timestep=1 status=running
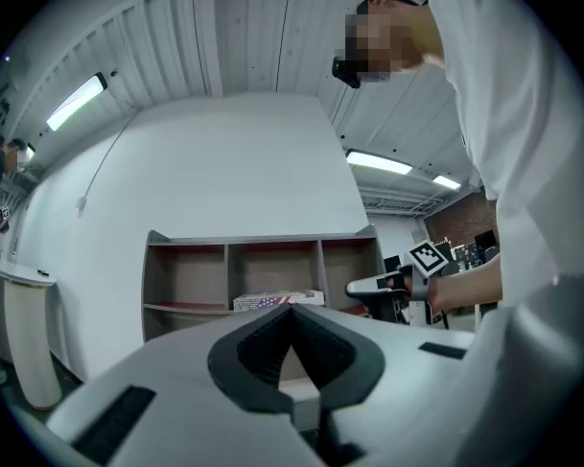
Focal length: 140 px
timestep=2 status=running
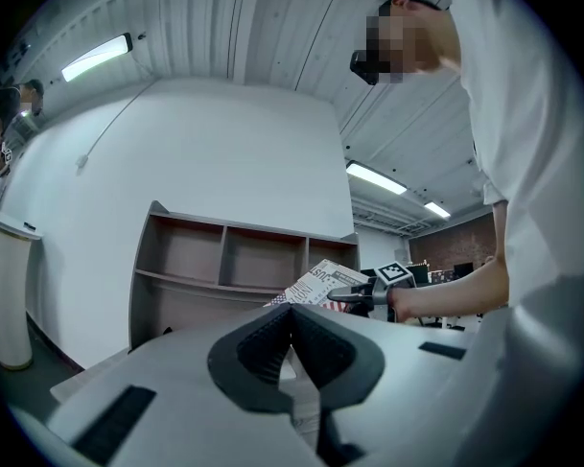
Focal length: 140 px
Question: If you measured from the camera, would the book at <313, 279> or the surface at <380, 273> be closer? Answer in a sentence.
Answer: That would be the surface at <380, 273>.

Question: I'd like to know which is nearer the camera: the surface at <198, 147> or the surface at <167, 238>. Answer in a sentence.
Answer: I'd say the surface at <167, 238>.

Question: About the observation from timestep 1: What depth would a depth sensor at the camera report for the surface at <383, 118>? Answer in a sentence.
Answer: I'd estimate 1456 millimetres.

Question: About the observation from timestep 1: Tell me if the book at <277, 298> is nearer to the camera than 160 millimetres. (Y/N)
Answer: N

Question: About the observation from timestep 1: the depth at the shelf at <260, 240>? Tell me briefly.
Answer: About 476 millimetres from the camera.

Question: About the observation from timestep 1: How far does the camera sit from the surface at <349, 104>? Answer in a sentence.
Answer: It's roughly 1326 millimetres from the lens.

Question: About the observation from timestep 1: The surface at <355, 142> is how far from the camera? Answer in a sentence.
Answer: I'd say 1860 millimetres.

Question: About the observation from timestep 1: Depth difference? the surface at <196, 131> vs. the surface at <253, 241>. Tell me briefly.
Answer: Approximately 321 millimetres.

